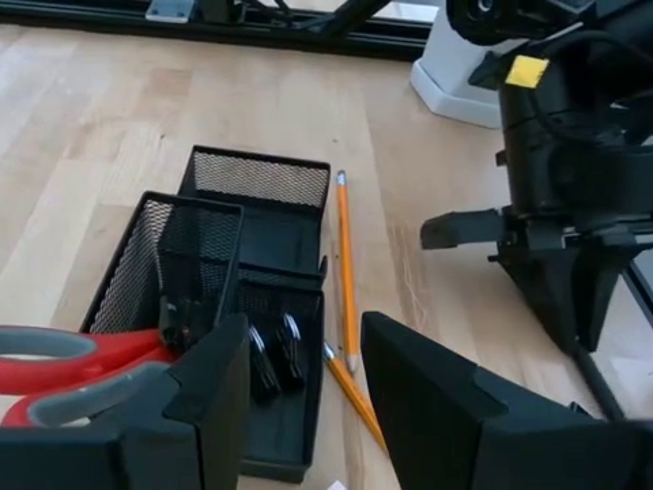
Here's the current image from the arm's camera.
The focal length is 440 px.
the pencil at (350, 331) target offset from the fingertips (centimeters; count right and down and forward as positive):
4.8, 9.5, 16.0
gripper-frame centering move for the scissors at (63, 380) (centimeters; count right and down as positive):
-7.4, 3.2
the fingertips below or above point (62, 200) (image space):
below
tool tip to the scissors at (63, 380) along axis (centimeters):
2.1
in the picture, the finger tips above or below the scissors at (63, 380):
above
